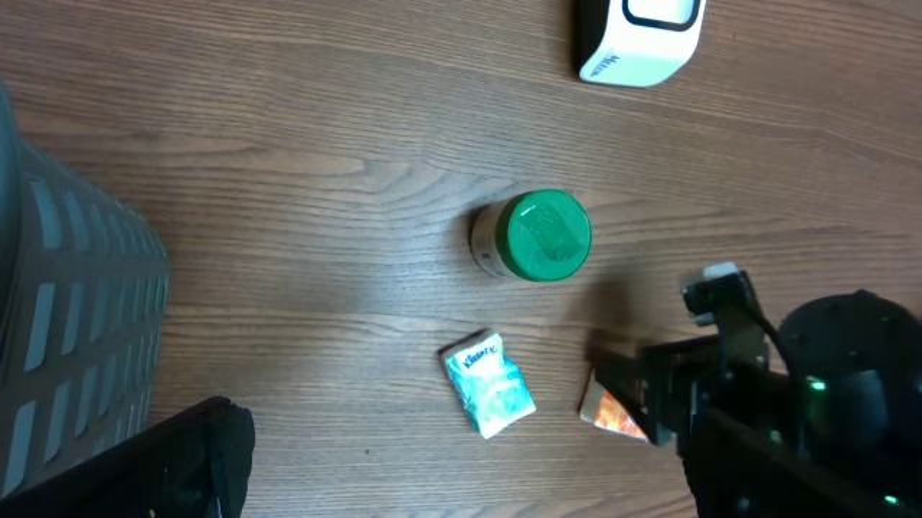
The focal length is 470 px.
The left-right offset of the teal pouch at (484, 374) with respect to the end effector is two centimetres to the right.
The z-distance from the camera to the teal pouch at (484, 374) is thirty-seven centimetres.
